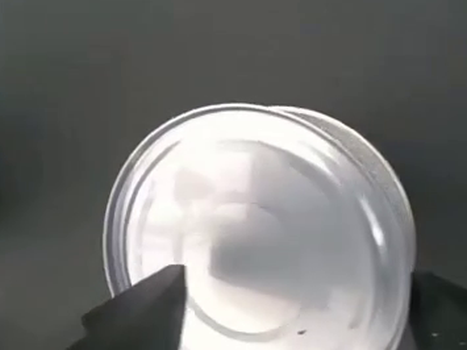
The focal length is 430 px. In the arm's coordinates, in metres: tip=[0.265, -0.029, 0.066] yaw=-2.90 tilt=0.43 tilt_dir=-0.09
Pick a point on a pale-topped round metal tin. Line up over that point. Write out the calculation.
Pale-topped round metal tin: pixel (259, 199)
Where the gripper would land: (297, 283)
Error right in the picture ≈ -0.009 m
Error up in the picture ≈ 0.022 m
Picture right, in the arm's axes = (cos(yaw), sin(yaw)) = (cos(-2.90), sin(-2.90)) = (-0.971, -0.239)
Picture up, in the arm's axes = (-sin(yaw), cos(yaw)) = (0.239, -0.971)
Move = error right × picture right + error up × picture up = -0.009 × (-0.971, -0.239) + 0.022 × (0.239, -0.971) = (0.014, -0.019) m
New position = tip + move = (0.265, -0.029) + (0.014, -0.019) = (0.279, -0.048) m
Length of the move = √(0.014² + (-0.019)²) = 0.024 m
Lined up before the move (within 0.02 m)? 0.024 ≥ 0.02, so no
